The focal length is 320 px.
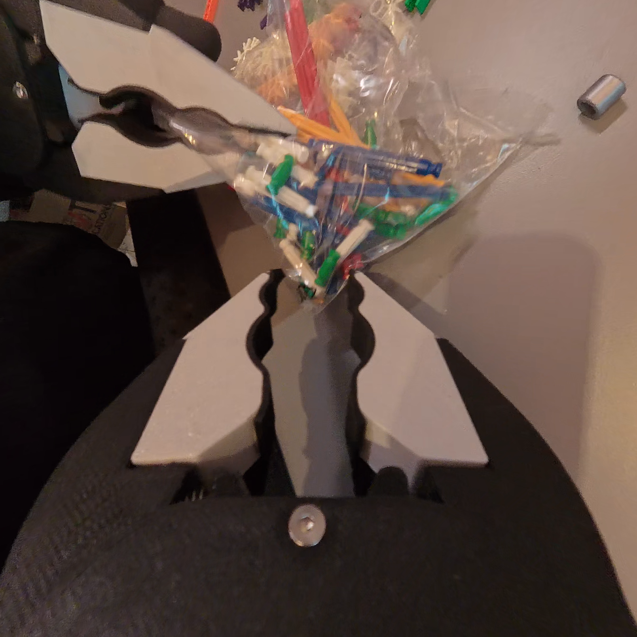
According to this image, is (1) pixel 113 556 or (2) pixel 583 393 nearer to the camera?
(1) pixel 113 556

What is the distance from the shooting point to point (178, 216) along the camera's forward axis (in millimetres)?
277

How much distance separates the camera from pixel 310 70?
13.6 cm

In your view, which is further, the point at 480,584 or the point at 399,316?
the point at 399,316

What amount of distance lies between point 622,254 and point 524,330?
0.038 metres

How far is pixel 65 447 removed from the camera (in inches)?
7.98

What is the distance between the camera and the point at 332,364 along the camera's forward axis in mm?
181

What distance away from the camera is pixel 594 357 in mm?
112

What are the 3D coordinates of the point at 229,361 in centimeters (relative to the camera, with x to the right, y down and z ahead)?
(-2.4, 1.1, 8.5)

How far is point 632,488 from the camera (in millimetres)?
105

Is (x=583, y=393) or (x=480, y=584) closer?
(x=480, y=584)

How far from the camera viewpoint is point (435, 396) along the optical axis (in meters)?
0.078

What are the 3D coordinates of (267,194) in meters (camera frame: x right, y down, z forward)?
(-0.021, -0.052, 0.129)

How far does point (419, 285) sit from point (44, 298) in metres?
0.257

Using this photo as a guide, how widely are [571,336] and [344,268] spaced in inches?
3.38

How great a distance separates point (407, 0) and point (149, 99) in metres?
0.140

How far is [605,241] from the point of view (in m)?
0.111

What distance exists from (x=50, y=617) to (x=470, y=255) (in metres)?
0.154

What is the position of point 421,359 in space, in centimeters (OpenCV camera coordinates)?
(2.8, 1.1, 8.8)

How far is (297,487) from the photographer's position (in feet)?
0.625

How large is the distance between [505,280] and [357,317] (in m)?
0.069
